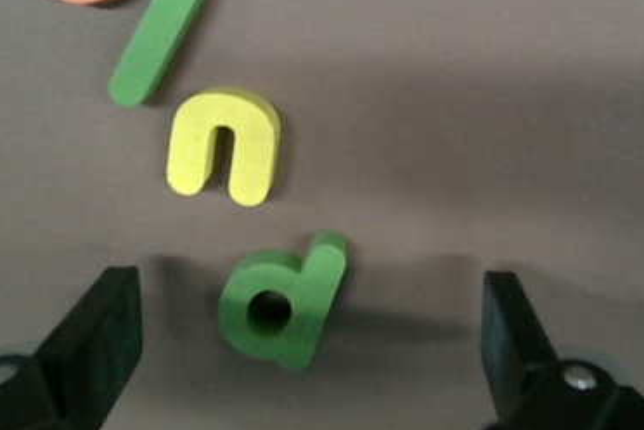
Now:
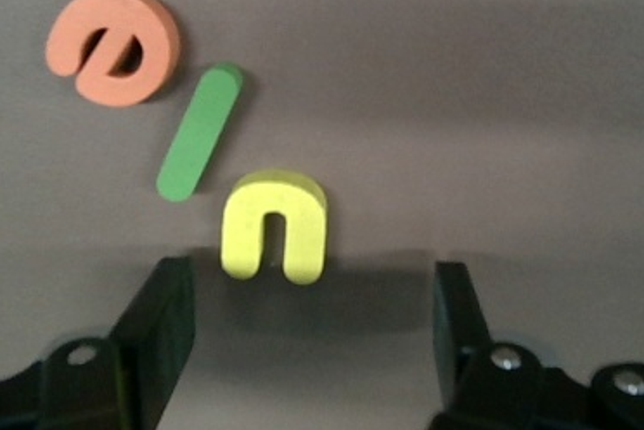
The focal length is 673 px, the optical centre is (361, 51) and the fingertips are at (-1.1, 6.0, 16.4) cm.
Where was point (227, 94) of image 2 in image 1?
[186, 0]
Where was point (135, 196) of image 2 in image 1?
[88, 108]
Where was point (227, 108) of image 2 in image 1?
[184, 14]
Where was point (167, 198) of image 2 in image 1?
[117, 104]
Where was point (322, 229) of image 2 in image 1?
[271, 148]
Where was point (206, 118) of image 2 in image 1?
[163, 23]
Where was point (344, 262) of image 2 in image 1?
[297, 193]
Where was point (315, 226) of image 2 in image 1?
[264, 143]
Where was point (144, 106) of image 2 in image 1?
[105, 10]
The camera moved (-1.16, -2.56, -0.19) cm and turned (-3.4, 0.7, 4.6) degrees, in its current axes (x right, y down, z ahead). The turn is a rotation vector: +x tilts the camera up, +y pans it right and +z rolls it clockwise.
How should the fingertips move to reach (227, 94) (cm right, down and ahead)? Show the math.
Same point in image 1: (186, 0)
Lens distortion: small
Without the rotation = (186, 0) rotated by (3.4, -0.7, -4.6) degrees = (171, -26)
Shift in y = -26 − 94 = -120 px
Pixels from centre = -26 − 51 = -77 px
Depth = (focal length × move down − pixels from centre × move ahead) ÷ shift = (673 × (-2.56) − (-77) × (-0.19)) ÷ (-120) = (-1722.88 − 14.63) ÷ (-120) = -1737.51 ÷ (-120) = 14.5 cm
Right of the camera = (x − centre x) × depth ÷ focal length = (227 − 361) × 14.5 ÷ 673 = -2.9 cm
Down from the camera = (y − centre y) × depth ÷ focal length = (94 − 51) × 14.5 ÷ 673 = 0.9 cm
From the fingertips = (right, down, depth) − fingertips = (-2.9, 0.9, 14.5) − (-1.1, 6.0, 16.4) = (-1.8, -5.1, -1.9) cm
Between the fingers? no
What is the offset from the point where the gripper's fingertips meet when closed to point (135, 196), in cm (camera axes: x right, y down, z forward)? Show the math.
Same point in image 1: (88, 108)
Lens distortion: small
Without the rotation = (88, 108) rotated by (3.4, -0.7, -4.6) degrees = (83, 90)
Shift in y = 90 − 196 = -106 px
Pixels from centre = 90 − 51 = 39 px
Depth = (focal length × move down − pixels from centre × move ahead) ÷ shift = (673 × (-2.56) − 39 × (-0.19)) ÷ (-106) = (-1722.88 − (-7.41)) ÷ (-106) = -1715.47 ÷ (-106) = 16.2 cm
Right of the camera = (x − centre x) × depth ÷ focal length = (135 − 361) × 16.2 ÷ 673 = -5.4 cm
Down from the camera = (y − centre y) × depth ÷ focal length = (196 − 51) × 16.2 ÷ 673 = 3.5 cm
From the fingertips = (right, down, depth) − fingertips = (-5.4, 3.5, 16.2) − (-1.1, 6.0, 16.4) = (-4.3, -2.5, -0.2) cm
Between the fingers? no
